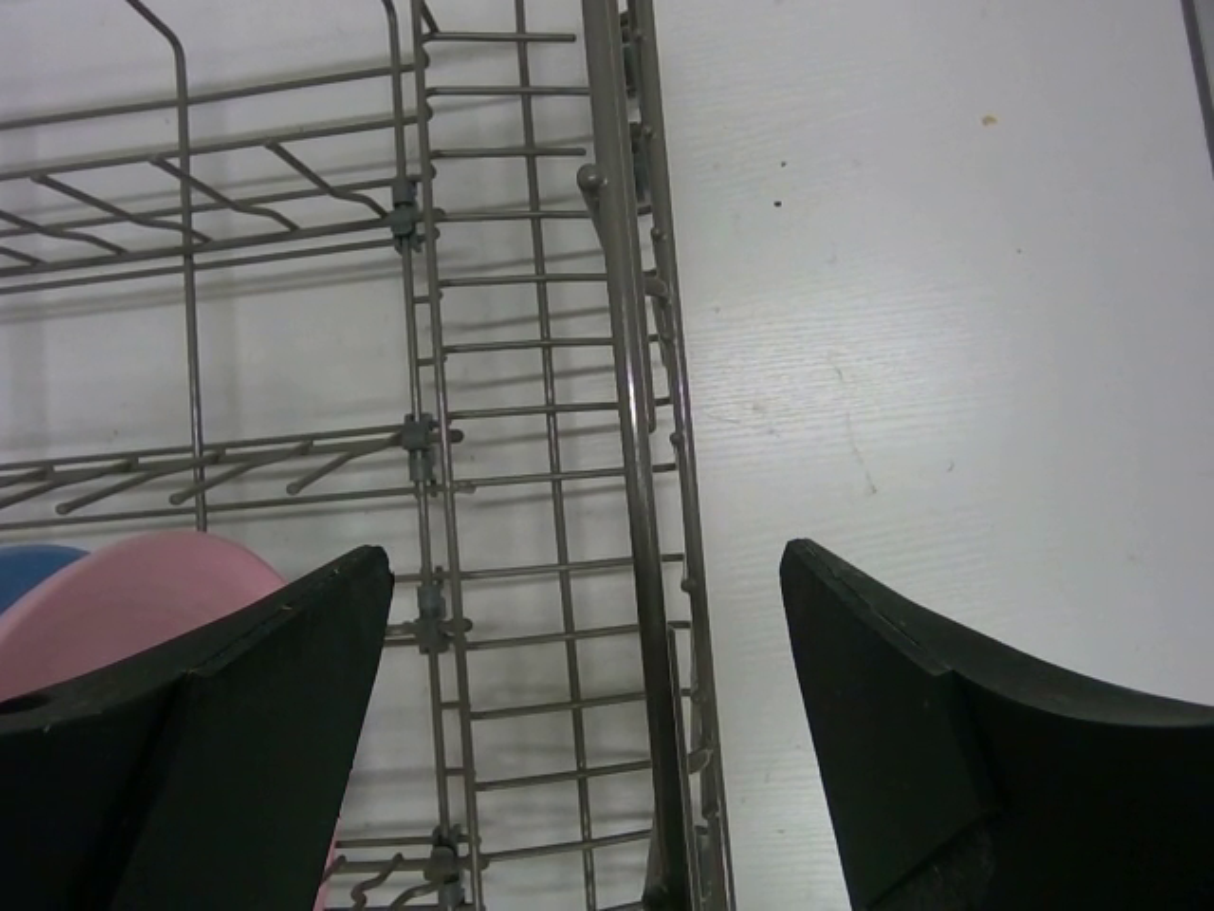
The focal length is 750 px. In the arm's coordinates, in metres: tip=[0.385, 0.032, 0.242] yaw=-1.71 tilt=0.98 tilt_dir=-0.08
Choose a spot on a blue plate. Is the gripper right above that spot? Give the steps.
Blue plate: pixel (27, 564)
Spot straight below the gripper: (640, 547)
Offset right in the image ≈ -0.190 m
Offset up in the image ≈ -0.003 m
Image right, in the arm's axes = (cos(yaw), sin(yaw)) = (cos(-1.71), sin(-1.71)) = (-0.139, -0.990)
Image up, in the arm's axes = (-sin(yaw), cos(yaw)) = (0.990, -0.139)
Move = offset right * image right + offset up * image up = -0.190 * (-0.139, -0.990) + (-0.003) * (0.990, -0.139) = (0.023, 0.189) m
Goal = tip + move = (0.385, 0.032) + (0.023, 0.189) = (0.408, 0.221) m
Length of the move = sqrt(0.023^2 + 0.189^2) = 0.190 m
Lined up (within 0.02 m)? 0.190 >= 0.02, so no
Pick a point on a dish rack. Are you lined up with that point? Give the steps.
Dish rack: pixel (571, 741)
Spot straight below the gripper: (640, 547)
Offset right in the image ≈ -0.034 m
Offset up in the image ≈ -0.090 m
Image right, in the arm's axes = (cos(yaw), sin(yaw)) = (cos(-1.71), sin(-1.71)) = (-0.139, -0.990)
Image up, in the arm's axes = (-sin(yaw), cos(yaw)) = (0.990, -0.139)
Move = offset right * image right + offset up * image up = -0.034 * (-0.139, -0.990) + (-0.090) * (0.990, -0.139) = (-0.084, 0.046) m
Goal = tip + move = (0.385, 0.032) + (-0.084, 0.046) = (0.301, 0.078) m
Length of the move = sqrt((-0.084)^2 + 0.046^2) = 0.096 m
Lined up (within 0.02 m)? 0.096 >= 0.02, so no
